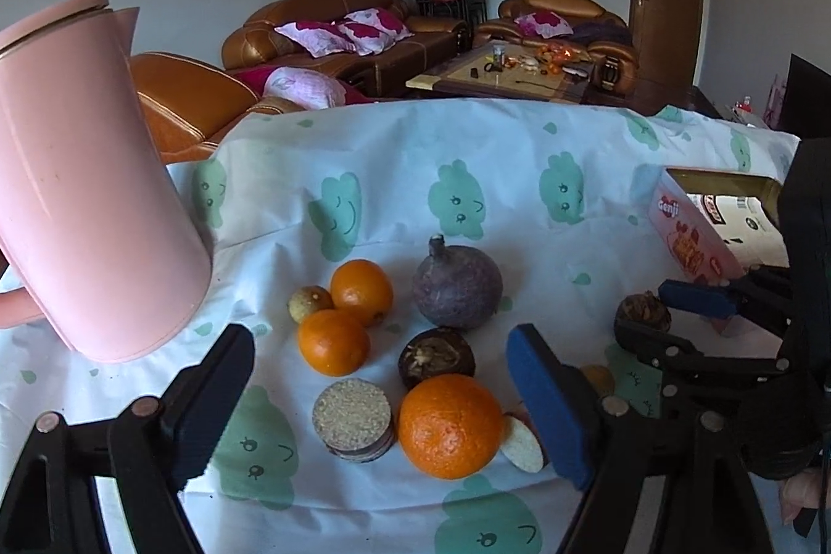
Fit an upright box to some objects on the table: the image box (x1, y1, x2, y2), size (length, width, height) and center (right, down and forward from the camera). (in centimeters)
1. orange fruit: [397, 374, 505, 479]; [4.1, 3.9, 4.0]; [1.6, 7.0, 15.5] cm
2. purple round vegetable: [413, 234, 503, 329]; [4.6, 3.1, 4.5]; [2.2, 1.4, 20.6] cm

